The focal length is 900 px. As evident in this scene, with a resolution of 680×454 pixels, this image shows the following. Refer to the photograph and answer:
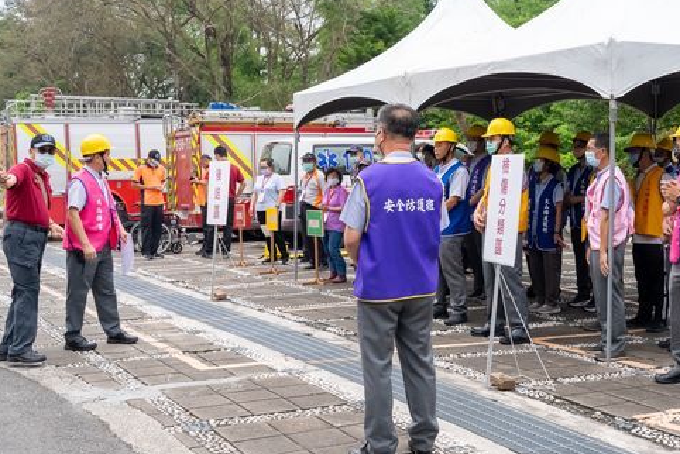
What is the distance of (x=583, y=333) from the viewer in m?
8.78

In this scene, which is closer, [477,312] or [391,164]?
[391,164]

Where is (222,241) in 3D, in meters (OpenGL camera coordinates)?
(-2.05, -0.26, -15.80)

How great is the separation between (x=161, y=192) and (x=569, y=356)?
9.88 meters

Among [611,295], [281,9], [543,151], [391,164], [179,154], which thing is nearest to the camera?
[391,164]

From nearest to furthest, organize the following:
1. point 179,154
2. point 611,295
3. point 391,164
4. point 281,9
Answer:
1. point 391,164
2. point 611,295
3. point 179,154
4. point 281,9

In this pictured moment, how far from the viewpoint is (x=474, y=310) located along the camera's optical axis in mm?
10202

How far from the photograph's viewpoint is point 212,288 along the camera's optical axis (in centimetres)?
1159

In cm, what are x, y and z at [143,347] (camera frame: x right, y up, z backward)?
(-179, -110, -831)

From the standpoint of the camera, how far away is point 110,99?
22.3 metres

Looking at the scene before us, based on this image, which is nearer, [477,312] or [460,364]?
[460,364]

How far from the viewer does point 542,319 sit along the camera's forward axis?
9618 mm

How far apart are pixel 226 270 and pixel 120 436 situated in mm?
8983

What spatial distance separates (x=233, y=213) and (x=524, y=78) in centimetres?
699

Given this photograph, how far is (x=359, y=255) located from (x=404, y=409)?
1.56m

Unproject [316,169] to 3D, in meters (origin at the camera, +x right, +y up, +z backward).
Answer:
(-0.35, 0.86, -13.64)

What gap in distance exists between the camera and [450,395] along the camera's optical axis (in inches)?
252

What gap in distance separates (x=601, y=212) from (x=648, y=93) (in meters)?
4.18

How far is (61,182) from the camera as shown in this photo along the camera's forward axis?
796 inches

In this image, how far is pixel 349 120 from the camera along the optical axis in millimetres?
19853

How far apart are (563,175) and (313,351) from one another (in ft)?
12.5

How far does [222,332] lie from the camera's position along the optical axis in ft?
29.7
